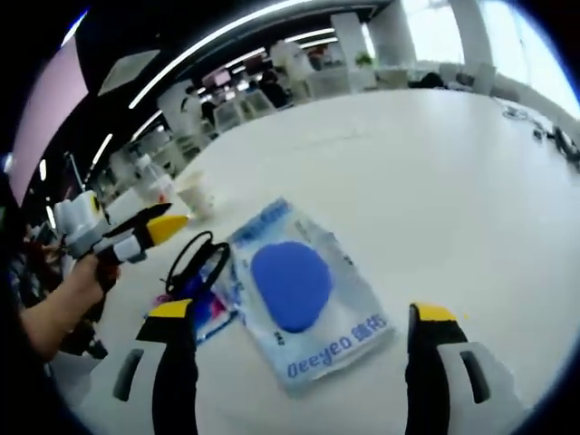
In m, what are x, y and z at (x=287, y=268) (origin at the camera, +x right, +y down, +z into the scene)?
(-0.012, 0.050, 0.197)

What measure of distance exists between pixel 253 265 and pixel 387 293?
0.488ft

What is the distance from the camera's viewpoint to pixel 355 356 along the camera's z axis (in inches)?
4.44

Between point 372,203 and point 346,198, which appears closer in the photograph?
point 372,203

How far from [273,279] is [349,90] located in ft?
7.139

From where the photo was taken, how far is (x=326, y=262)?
0.621 ft

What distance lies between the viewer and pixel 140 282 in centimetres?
28.4

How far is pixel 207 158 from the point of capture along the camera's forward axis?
2.294 feet

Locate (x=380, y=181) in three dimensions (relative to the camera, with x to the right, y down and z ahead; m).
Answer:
(0.123, -0.059, 0.269)

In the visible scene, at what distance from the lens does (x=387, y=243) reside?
0.195 meters

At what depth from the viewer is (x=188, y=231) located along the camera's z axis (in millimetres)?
344

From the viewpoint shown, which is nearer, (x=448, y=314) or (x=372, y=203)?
(x=448, y=314)

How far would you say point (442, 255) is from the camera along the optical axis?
0.520ft

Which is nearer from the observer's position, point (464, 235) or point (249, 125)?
point (464, 235)

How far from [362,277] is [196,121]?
3371 millimetres

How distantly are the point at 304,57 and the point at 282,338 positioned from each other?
271.6 centimetres

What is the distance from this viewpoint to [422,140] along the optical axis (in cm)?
31.8
